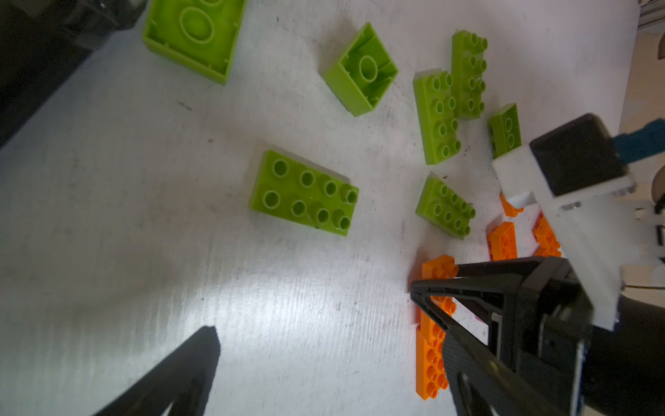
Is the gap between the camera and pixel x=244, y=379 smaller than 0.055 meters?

No.

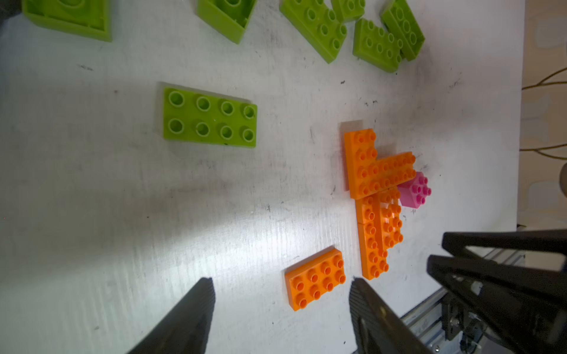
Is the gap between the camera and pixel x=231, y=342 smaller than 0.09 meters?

No.

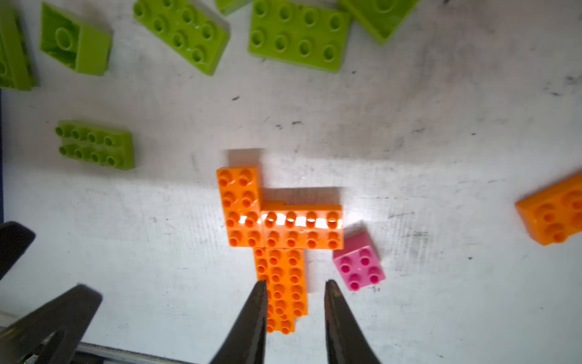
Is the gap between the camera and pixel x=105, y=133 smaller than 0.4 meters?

Yes.

